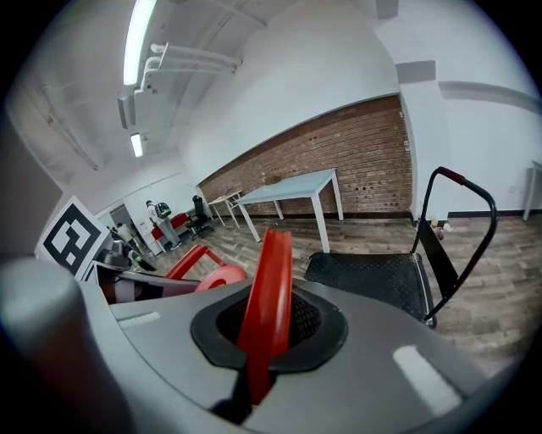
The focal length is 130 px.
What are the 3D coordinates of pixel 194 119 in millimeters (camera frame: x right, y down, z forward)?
(-1970, -2380, 2445)

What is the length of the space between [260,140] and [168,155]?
4.061 metres

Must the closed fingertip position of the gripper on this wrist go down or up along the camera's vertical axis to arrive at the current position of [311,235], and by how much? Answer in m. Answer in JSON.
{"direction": "down", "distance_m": 0.233}

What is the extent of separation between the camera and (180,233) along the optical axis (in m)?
3.695

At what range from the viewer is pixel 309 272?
93.8 cm

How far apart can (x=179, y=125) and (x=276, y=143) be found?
10.124 feet

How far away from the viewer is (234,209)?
3418mm

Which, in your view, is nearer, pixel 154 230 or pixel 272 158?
pixel 272 158

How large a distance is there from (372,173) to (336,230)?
827 mm

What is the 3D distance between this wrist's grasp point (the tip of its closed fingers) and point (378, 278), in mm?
952

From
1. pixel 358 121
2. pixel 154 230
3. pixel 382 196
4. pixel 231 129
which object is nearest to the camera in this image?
pixel 358 121

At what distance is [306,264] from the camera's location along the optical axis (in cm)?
123.0

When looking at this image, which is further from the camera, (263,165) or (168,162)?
(168,162)

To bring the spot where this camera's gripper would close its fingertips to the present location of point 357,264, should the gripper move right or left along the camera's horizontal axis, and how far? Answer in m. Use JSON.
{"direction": "right", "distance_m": 0.644}

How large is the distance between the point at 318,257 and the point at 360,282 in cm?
41.4

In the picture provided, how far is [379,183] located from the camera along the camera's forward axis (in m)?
1.211

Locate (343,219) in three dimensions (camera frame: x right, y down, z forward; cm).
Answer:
(100.3, 8.6, 167.1)

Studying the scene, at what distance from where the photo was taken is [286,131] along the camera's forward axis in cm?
160.0

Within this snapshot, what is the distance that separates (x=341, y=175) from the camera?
1459mm

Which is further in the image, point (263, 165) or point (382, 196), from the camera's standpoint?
point (263, 165)

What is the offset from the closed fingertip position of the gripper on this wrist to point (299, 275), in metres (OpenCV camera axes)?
(0.262, 0.536, 1.035)

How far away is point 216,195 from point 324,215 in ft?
10.574

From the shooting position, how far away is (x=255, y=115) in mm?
1606

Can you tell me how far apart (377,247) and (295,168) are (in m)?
1.465

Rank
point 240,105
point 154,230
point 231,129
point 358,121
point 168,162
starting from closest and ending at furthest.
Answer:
1. point 358,121
2. point 240,105
3. point 231,129
4. point 154,230
5. point 168,162

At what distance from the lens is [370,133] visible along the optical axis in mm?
1032

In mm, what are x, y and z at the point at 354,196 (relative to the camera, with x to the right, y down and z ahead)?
(1058, -230, 1478)
